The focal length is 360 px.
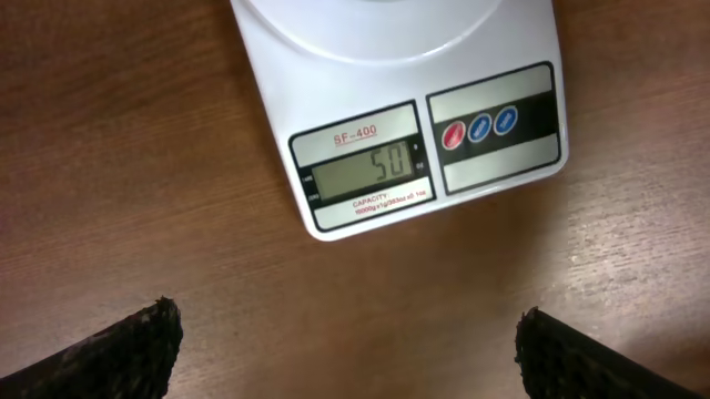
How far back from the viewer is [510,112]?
0.19 m

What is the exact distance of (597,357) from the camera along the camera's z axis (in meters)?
0.07

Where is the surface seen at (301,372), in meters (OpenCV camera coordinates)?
(-0.035, 0.111, 0.230)

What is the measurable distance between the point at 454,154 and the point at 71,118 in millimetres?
211

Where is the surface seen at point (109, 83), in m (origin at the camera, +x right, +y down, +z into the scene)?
(-0.135, -0.064, 0.195)

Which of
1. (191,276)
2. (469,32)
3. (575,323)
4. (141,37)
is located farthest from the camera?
(575,323)

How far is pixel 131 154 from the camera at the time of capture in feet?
0.66

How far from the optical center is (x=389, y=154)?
19.1cm

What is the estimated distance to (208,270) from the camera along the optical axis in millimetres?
216

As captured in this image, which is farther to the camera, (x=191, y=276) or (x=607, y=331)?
(x=607, y=331)

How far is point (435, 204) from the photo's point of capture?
0.20 m

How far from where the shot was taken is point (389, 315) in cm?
22.7

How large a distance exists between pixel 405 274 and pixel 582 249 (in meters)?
0.12

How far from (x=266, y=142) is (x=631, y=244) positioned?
0.24 meters

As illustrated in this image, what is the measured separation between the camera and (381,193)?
0.20 metres

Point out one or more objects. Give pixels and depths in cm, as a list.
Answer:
- scale (387,132): 18.7 cm

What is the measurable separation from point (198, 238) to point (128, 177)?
5.2 cm

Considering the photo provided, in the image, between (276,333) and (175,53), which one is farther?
(276,333)
